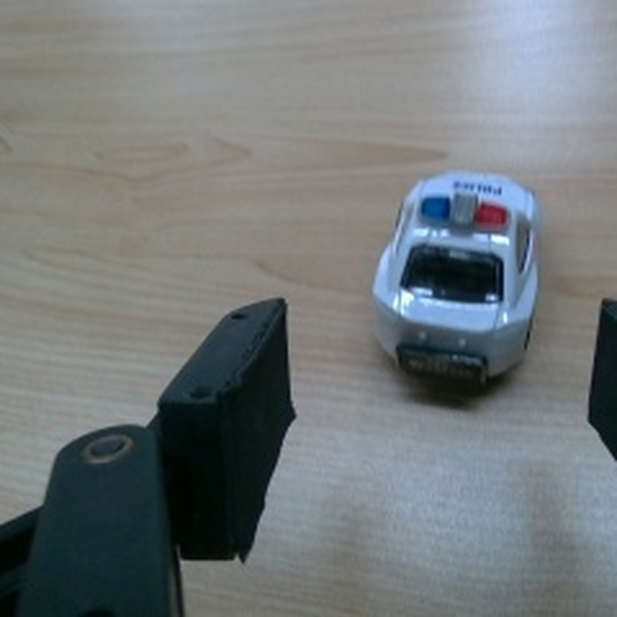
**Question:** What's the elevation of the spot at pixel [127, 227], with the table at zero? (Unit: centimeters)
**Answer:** Its height is 0.0 cm.

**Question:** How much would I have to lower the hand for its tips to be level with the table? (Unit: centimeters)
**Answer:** The tips are 3.9 cm up.

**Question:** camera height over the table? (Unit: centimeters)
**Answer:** It's 13.8 cm up.

